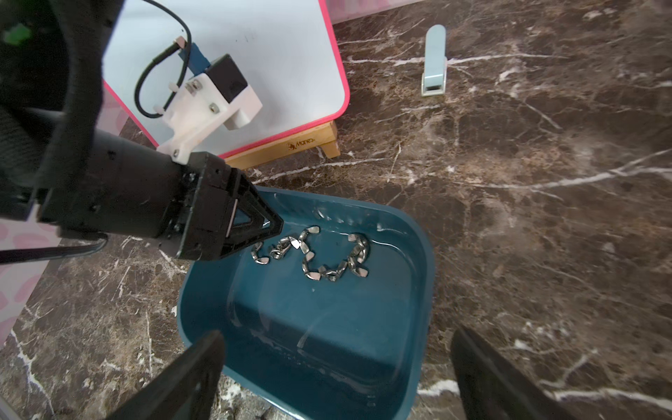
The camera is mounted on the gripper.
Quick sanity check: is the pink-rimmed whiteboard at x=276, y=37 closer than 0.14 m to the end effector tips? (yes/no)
No
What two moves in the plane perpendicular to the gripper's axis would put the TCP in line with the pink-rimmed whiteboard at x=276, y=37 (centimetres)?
6 cm left, then 13 cm up
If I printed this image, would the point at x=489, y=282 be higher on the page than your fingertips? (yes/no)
Yes
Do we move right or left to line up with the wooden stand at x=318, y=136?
Left
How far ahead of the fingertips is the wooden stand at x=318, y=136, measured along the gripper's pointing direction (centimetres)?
22 cm
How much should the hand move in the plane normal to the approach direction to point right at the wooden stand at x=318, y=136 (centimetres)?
2 cm left, then 4 cm up
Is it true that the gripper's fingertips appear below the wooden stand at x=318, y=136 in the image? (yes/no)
Yes
